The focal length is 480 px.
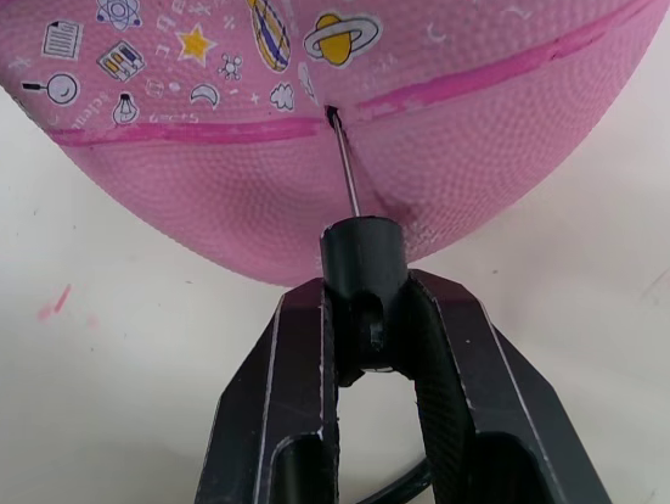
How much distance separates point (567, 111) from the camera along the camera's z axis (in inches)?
3.47

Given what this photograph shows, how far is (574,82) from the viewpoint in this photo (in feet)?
0.276

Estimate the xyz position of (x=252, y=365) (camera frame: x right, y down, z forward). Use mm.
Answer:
(-12, 17, 69)

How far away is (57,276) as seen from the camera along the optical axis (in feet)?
0.734

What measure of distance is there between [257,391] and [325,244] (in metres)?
0.039

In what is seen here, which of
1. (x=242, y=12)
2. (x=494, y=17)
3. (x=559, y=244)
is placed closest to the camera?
(x=494, y=17)

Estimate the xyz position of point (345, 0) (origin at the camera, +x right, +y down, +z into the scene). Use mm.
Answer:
(2, -43, 81)

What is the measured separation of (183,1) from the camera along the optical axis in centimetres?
10.7

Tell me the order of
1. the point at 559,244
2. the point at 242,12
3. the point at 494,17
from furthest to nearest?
the point at 559,244
the point at 242,12
the point at 494,17

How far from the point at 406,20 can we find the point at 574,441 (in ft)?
0.220

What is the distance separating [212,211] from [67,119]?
4.2cm

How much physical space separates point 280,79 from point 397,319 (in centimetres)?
5.8

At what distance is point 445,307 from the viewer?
7.8cm

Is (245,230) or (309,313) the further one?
(245,230)

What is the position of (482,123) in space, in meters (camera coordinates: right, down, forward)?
(0.026, -0.023, 0.087)

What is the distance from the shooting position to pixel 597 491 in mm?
57

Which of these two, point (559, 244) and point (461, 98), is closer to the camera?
point (461, 98)

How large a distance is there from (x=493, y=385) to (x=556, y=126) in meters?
0.053

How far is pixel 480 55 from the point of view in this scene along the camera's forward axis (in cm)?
7.9

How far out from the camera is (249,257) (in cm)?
12.3

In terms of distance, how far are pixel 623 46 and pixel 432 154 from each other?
37 millimetres

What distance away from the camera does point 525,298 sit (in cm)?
16.7

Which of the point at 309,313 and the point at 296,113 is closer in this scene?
the point at 309,313
